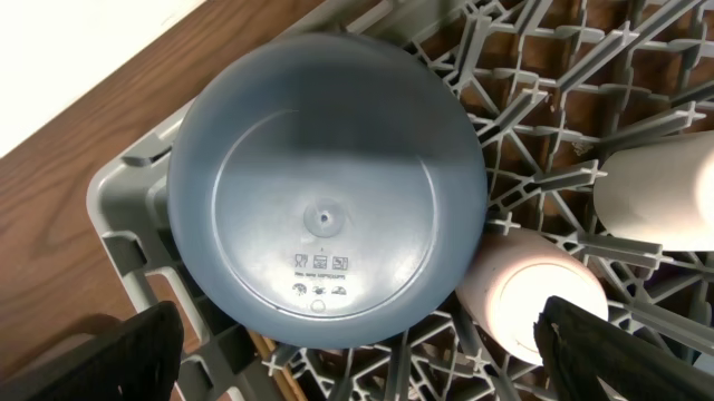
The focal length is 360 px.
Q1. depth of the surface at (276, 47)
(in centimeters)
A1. Approximately 18.9 centimeters.

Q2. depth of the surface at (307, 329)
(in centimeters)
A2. Approximately 21.0 centimeters.

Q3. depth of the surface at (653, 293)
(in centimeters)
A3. Approximately 25.1 centimeters.

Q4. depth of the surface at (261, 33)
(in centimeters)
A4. Approximately 33.0 centimeters.

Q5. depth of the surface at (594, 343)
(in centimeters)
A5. Approximately 7.3 centimeters.

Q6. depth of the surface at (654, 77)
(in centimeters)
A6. Approximately 26.4 centimeters.

